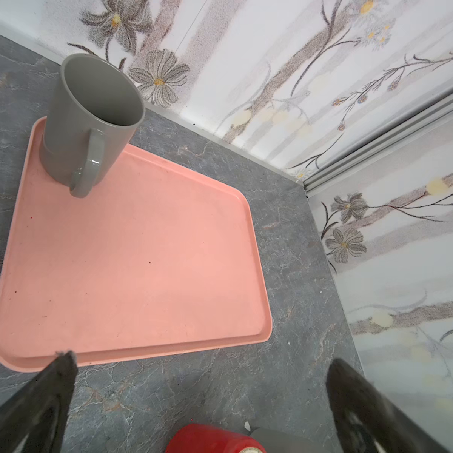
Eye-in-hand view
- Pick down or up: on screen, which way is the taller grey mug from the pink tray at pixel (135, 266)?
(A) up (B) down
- A
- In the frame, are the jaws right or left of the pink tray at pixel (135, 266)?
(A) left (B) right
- B
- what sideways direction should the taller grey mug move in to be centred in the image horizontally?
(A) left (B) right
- B
